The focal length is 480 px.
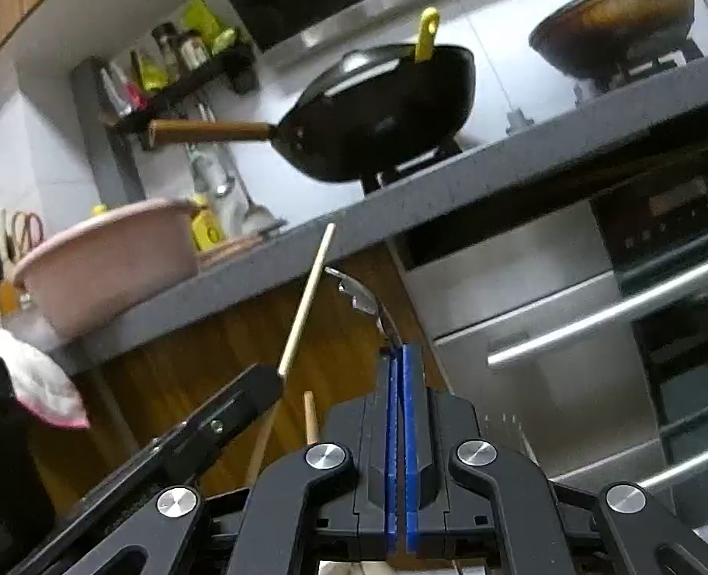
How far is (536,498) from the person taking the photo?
68 millimetres

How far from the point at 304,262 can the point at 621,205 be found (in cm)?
32.2

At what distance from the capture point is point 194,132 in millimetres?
568

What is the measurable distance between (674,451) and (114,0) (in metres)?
1.394

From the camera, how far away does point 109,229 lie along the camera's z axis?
0.529m

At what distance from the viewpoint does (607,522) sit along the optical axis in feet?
0.201

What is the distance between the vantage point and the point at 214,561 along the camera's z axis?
0.072 meters

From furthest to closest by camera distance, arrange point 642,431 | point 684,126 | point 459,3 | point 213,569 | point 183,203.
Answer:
1. point 459,3
2. point 183,203
3. point 642,431
4. point 684,126
5. point 213,569

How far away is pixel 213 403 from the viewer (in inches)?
7.42

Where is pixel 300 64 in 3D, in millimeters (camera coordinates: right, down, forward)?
(-135, -521, 1041)

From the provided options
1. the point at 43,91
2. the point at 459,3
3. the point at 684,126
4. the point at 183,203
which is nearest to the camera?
the point at 684,126

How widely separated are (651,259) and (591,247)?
0.068m

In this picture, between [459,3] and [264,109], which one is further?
[264,109]

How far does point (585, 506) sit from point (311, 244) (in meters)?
0.417

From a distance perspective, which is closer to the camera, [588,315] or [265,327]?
[588,315]

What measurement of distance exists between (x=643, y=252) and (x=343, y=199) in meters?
0.755

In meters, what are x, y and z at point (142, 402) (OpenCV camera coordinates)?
(-0.302, 0.167, 0.622)

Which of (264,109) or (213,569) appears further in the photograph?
(264,109)

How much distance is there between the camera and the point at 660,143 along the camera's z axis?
40.8cm

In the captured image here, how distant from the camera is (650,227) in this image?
40.7 cm

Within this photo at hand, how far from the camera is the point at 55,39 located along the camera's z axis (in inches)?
36.87

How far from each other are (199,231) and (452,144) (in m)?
0.630

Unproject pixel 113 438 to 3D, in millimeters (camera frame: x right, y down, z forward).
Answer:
(-358, 228, 622)
